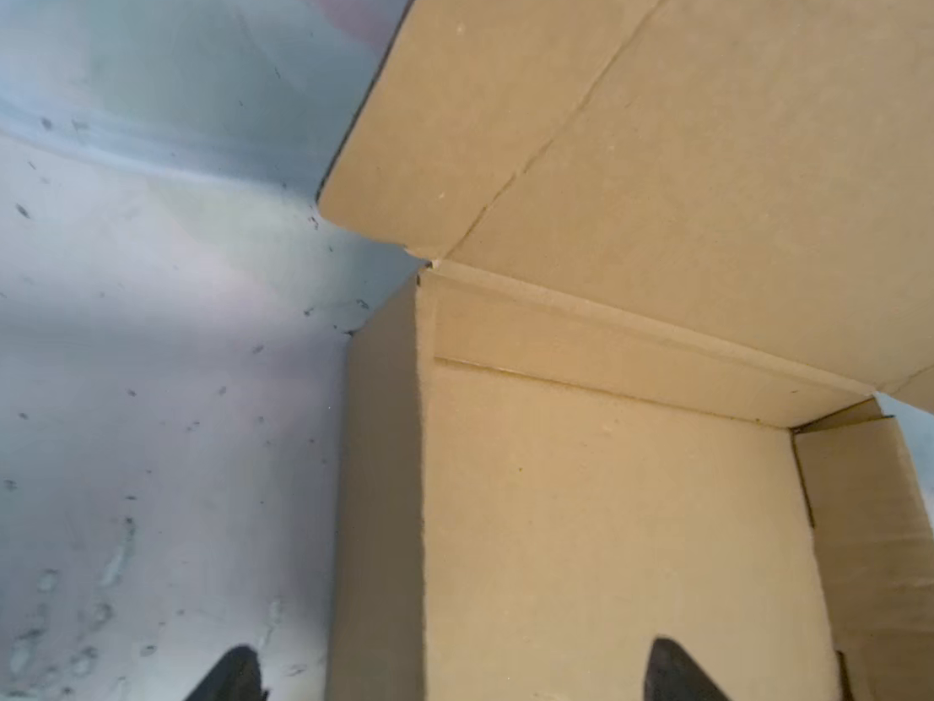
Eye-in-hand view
### For alignment with the box located at x=815, y=120, would you move the gripper left or right? Answer in a sentence.
To bring the tool in line with the box located at x=815, y=120, nudge it right.

### Advance the TCP 170 millimeters along its approach direction: would it remain short of the box located at x=815, y=120?
No.

### Determine, in the wrist camera frame, whether the TCP must shift up or down to point straight at the box located at x=815, y=120. Answer in a sentence.
For the jaws to point directly at the box located at x=815, y=120, the camera frame direction is up.

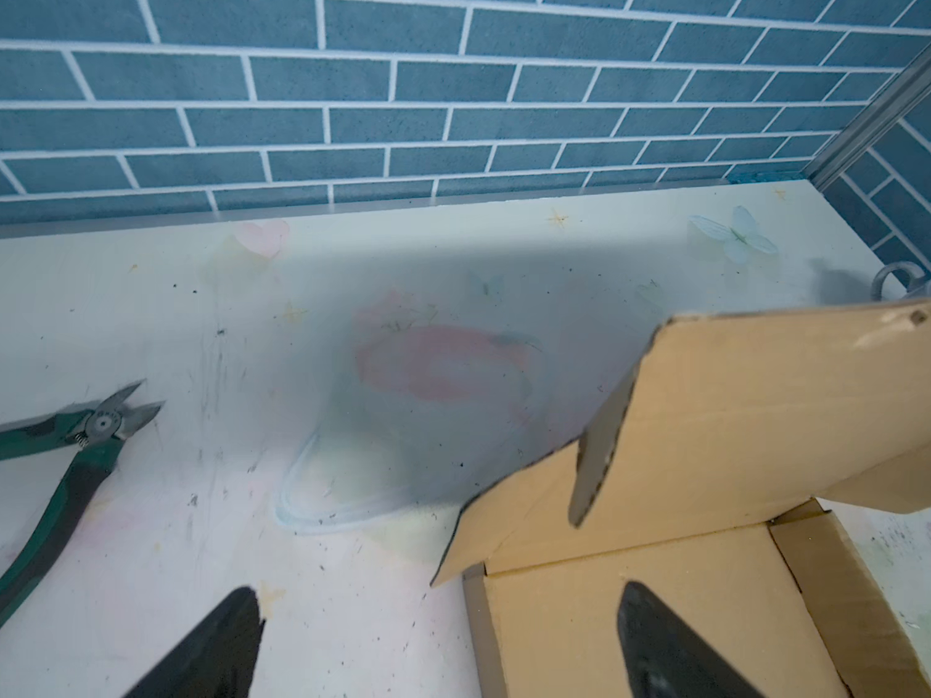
### For alignment with the box located at x=879, y=406, would you move the gripper left or right? Answer in a sentence.
To bring the tool in line with the box located at x=879, y=406, nudge it right.

### Advance the TCP 59 millimeters along its approach direction: would it remain short of the box located at x=879, y=406?
Yes.

